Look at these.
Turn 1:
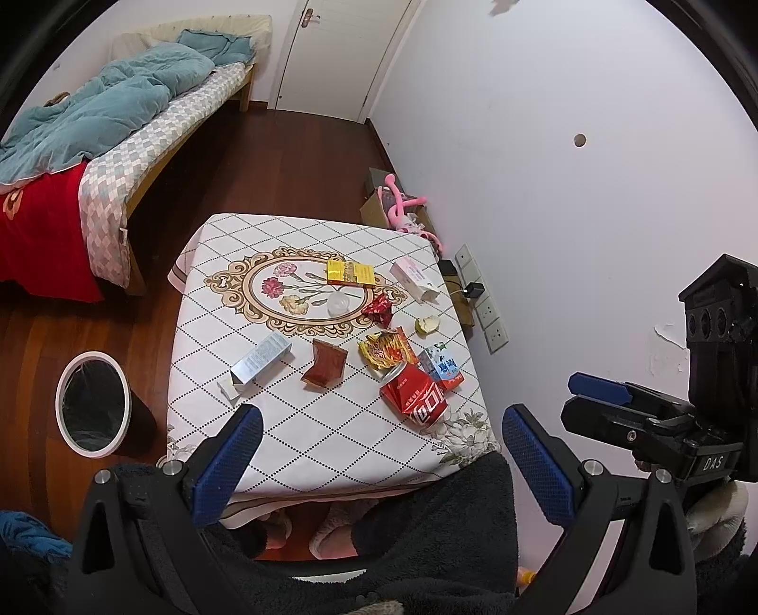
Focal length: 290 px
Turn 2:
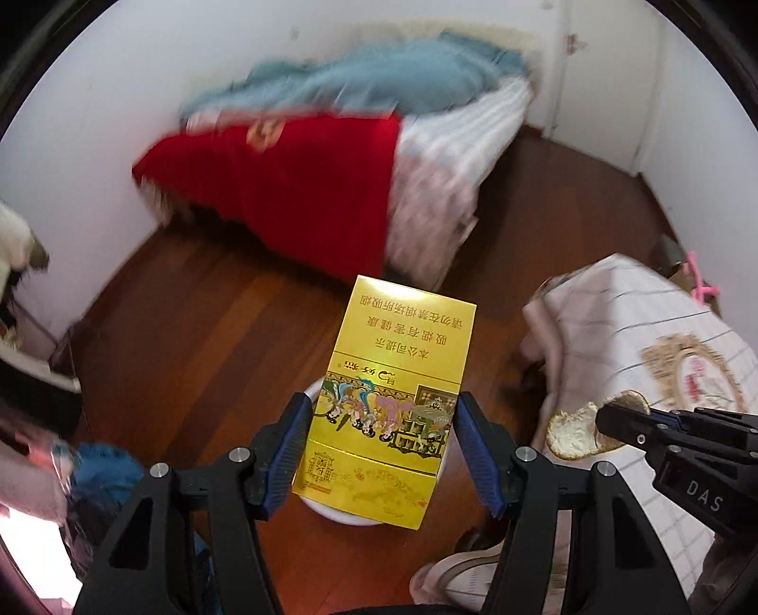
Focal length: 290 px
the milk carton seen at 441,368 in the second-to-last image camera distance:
50.4 cm
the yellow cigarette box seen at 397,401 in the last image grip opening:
5.1 cm
